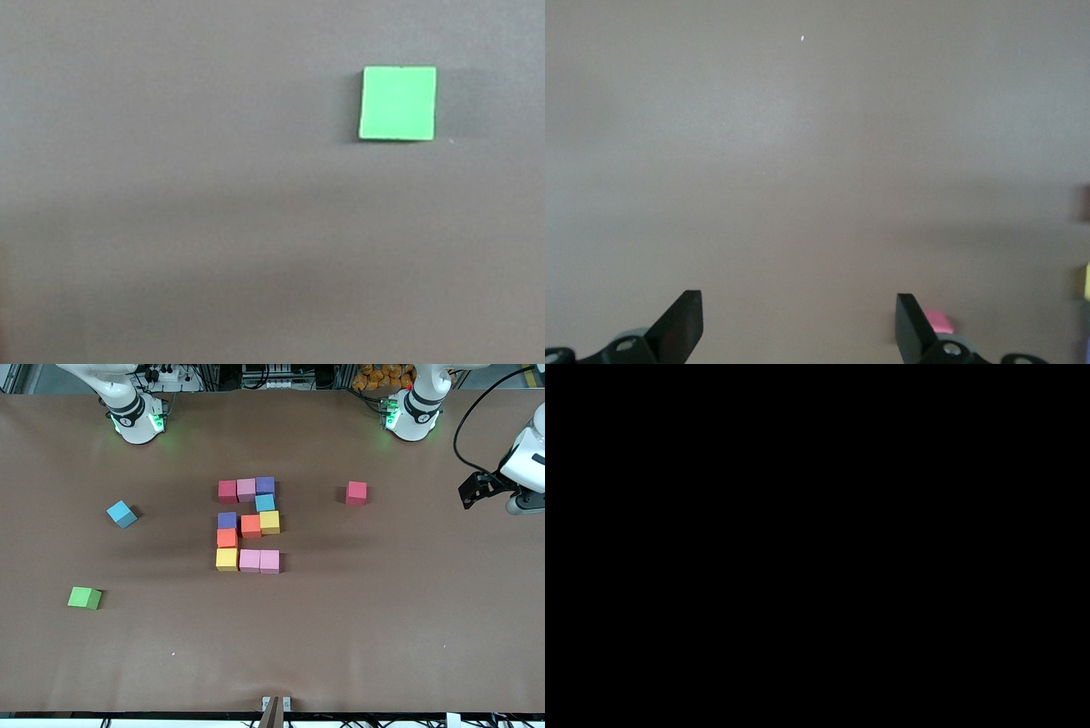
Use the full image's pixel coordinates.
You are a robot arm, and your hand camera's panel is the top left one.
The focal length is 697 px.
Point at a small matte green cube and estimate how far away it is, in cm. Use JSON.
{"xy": [397, 103], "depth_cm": 56.1}
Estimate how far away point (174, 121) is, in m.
0.628
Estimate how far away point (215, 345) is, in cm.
63.8
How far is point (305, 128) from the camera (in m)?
0.624
